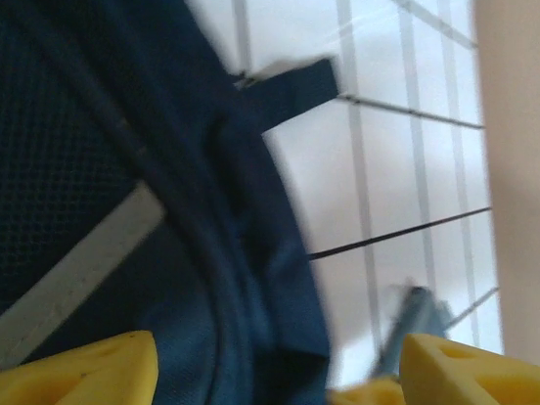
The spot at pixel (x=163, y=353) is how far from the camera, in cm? Maybe 11.3 centimeters.
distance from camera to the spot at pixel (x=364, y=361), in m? About 0.258 meters.
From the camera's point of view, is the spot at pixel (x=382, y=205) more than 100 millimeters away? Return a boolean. True
